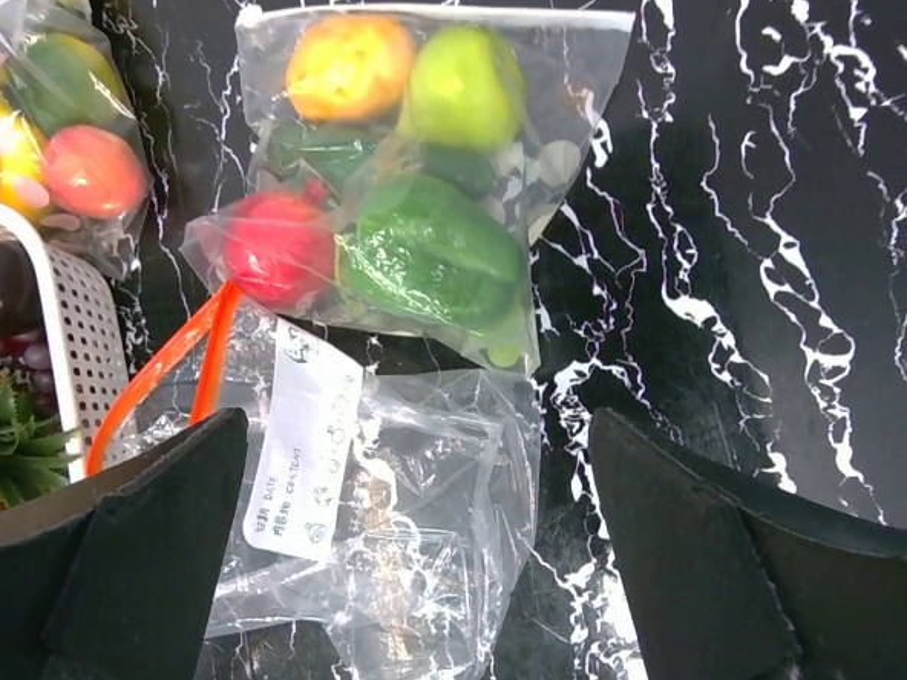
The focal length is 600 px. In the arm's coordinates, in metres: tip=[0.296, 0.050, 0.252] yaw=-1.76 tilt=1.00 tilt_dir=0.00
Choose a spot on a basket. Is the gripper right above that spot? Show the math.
Basket: at (85, 342)
Going straight down, the gripper lands at: (524, 412)
Gap right in the image ≈ -0.290 m
Gap up in the image ≈ 0.050 m
Image right, in the arm's axes = (cos(yaw), sin(yaw)) = (cos(-1.76), sin(-1.76)) = (-0.188, -0.982)
Image up, in the arm's axes = (-sin(yaw), cos(yaw)) = (0.982, -0.188)
Move = gap right × image right + gap up × image up = -0.290 × (-0.188, -0.982) + 0.050 × (0.982, -0.188) = (0.104, 0.275) m
Target = tip + move = (0.296, 0.050) + (0.104, 0.275) = (0.400, 0.325) m
Distance to move = √(0.104² + 0.275²) = 0.294 m
Lined up (within 0.02 m)? 0.294 ≥ 0.02, so no
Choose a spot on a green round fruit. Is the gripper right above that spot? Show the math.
Green round fruit: at (65, 85)
Going straight down, the gripper lands at: (524, 412)
Gap right in the image ≈ -0.300 m
Gap up in the image ≈ 0.228 m
Image right, in the arm's axes = (cos(yaw), sin(yaw)) = (cos(-1.76), sin(-1.76)) = (-0.188, -0.982)
Image up, in the arm's axes = (-sin(yaw), cos(yaw)) = (0.982, -0.188)
Move = gap right × image right + gap up × image up = -0.300 × (-0.188, -0.982) + 0.228 × (0.982, -0.188) = (0.280, 0.252) m
Target = tip + move = (0.296, 0.050) + (0.280, 0.252) = (0.576, 0.302) m
Distance to move = √(0.280² + 0.252²) = 0.377 m
Lined up (within 0.02 m)? 0.377 ≥ 0.02, so no
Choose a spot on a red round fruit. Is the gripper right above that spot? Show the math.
Red round fruit: at (95, 176)
Going straight down, the gripper lands at: (524, 412)
Gap right in the image ≈ -0.289 m
Gap up in the image ≈ 0.167 m
Image right, in the arm's axes = (cos(yaw), sin(yaw)) = (cos(-1.76), sin(-1.76)) = (-0.188, -0.982)
Image up, in the arm's axes = (-sin(yaw), cos(yaw)) = (0.982, -0.188)
Move = gap right × image right + gap up × image up = -0.289 × (-0.188, -0.982) + 0.167 × (0.982, -0.188) = (0.218, 0.252) m
Target = tip + move = (0.296, 0.050) + (0.218, 0.252) = (0.514, 0.302) m
Distance to move = √(0.218² + 0.252²) = 0.333 m
Lined up (within 0.02 m)? 0.333 ≥ 0.02, so no
